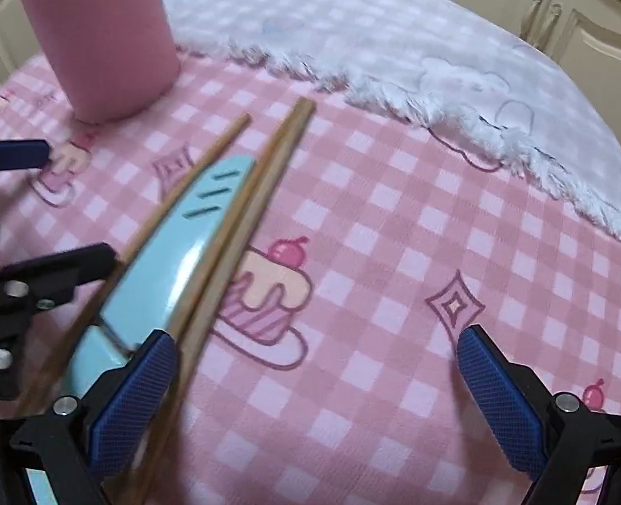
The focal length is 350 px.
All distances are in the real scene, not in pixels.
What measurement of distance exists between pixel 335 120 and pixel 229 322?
11.4 cm

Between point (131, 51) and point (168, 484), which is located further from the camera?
point (131, 51)

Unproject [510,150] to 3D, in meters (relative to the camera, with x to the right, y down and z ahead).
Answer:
(0.107, -0.053, 0.161)

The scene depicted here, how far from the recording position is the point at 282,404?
0.117m

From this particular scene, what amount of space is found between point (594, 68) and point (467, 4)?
1.163ft

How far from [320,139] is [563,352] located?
0.154 metres

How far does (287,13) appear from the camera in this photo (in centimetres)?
22.9

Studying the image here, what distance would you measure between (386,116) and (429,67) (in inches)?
2.37

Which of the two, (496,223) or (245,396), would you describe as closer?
(245,396)

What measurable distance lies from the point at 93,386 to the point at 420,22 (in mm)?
300

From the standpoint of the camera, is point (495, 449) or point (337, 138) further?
point (337, 138)

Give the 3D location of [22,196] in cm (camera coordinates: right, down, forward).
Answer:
(-17.2, -3.0, 15.7)

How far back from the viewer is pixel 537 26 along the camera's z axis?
1.560 feet

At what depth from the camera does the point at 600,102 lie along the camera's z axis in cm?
43.1

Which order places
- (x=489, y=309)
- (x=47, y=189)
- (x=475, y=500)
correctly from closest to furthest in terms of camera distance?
(x=475, y=500) → (x=489, y=309) → (x=47, y=189)

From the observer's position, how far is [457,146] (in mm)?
169

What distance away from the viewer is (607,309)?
0.419 ft

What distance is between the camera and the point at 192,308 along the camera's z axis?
5.03 inches

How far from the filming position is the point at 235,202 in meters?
0.149

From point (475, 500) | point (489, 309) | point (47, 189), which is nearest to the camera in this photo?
point (475, 500)

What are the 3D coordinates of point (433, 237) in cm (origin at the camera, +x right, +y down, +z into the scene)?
(5.3, -0.6, 14.6)

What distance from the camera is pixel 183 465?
105mm

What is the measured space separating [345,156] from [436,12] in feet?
0.639
